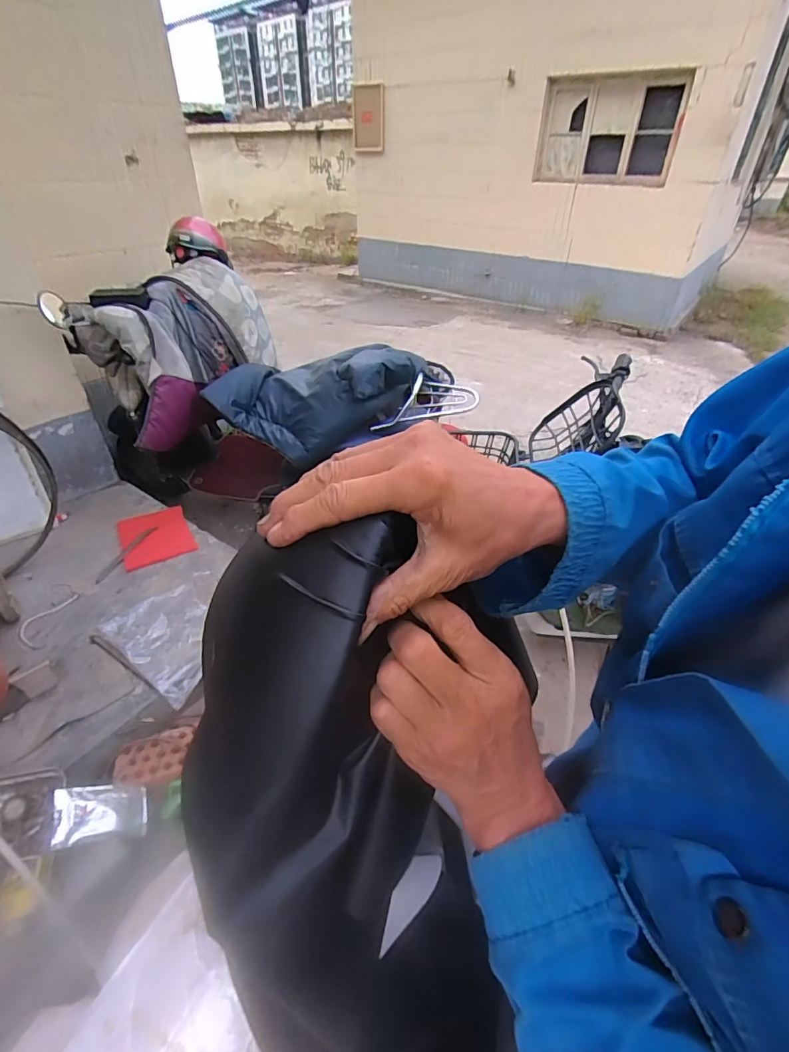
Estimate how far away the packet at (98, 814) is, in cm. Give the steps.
Edges: (52, 820), (147, 813)
Actual span ≈ 19.3 cm
Span in pixels = sqrt((147 - 52)^2 + (820 - 813)^2) = 95 px
Focal length ≈ 480 px
Depth = focal length * actual span / span in pixels = 480 * 19.3 / 95 = 97.5 cm
